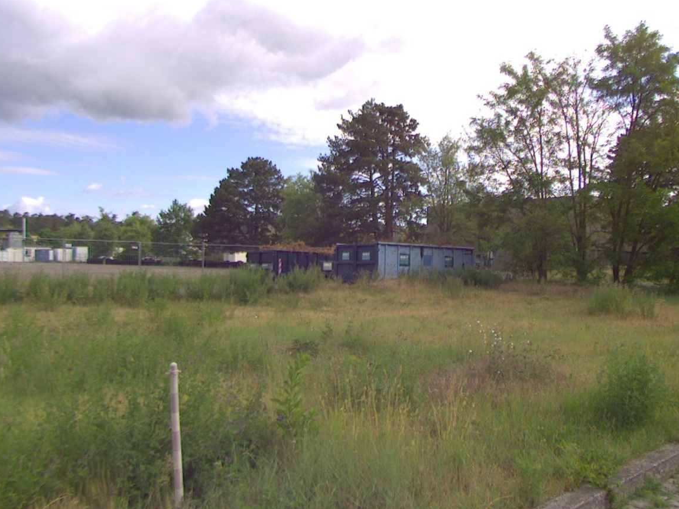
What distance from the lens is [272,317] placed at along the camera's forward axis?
13044mm

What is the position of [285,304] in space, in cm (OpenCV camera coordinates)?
(-137, 122, 1485)

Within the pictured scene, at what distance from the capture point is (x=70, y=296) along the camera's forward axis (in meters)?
13.9

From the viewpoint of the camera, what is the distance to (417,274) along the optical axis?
23.4m

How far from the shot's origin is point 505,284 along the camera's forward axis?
22944 mm

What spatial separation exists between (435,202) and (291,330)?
159 ft

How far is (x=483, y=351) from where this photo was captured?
269 inches

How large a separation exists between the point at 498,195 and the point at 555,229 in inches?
103

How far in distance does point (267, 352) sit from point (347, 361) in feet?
3.80

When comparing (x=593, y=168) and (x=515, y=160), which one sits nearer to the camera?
(x=593, y=168)

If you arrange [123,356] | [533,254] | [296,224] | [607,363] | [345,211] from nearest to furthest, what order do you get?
[123,356] → [607,363] → [533,254] → [345,211] → [296,224]

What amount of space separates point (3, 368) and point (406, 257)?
1871 centimetres

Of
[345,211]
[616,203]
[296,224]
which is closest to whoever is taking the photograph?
[616,203]

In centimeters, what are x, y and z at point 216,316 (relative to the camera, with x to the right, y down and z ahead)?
(-240, 116, 1145)

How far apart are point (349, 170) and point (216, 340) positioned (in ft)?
184

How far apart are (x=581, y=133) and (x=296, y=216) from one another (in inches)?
2259

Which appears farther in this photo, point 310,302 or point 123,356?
point 310,302

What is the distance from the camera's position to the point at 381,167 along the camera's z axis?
62.5m

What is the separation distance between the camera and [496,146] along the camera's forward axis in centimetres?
2726

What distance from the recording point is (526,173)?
22.4 m

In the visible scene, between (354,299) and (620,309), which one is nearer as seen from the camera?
(620,309)

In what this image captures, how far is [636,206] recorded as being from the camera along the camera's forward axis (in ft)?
76.4

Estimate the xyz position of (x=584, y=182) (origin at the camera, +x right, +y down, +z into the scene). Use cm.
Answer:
(1023, -288, 2464)
